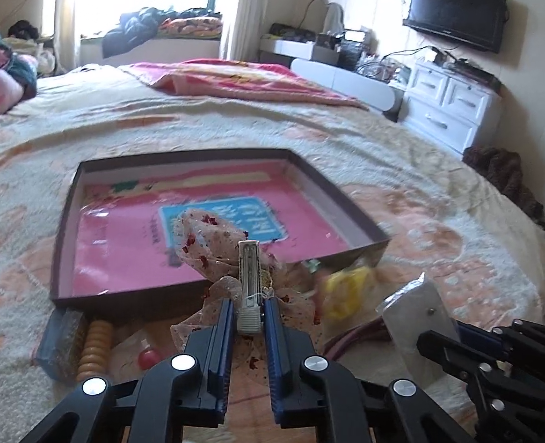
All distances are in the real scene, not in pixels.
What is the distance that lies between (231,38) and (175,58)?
22.82 inches

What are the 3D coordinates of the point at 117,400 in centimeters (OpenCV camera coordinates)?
(-4.1, 4.9, 5.9)

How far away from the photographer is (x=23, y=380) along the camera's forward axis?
11.3cm

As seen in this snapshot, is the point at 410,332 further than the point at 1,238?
No

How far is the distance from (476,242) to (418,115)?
141.4 centimetres

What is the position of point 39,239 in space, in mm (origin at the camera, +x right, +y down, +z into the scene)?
(-243, 15, 230)

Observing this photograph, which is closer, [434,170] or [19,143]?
[19,143]

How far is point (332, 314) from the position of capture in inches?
7.92

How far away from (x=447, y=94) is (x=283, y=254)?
1.607m

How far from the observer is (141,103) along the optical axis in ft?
2.032

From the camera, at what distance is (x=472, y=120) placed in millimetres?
1206

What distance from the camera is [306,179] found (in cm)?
39.6

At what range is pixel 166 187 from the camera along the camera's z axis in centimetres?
34.2

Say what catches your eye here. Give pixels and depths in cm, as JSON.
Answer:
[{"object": "hair bow", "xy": [218, 240], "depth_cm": 14.6}, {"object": "small blue-grey box", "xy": [59, 343], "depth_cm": 12.3}, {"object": "ridged amber spiral coil", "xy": [94, 348], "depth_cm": 13.9}]

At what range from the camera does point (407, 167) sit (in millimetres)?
568

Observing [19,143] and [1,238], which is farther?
[19,143]

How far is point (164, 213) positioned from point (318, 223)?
0.175 metres

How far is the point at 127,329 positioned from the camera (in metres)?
0.174
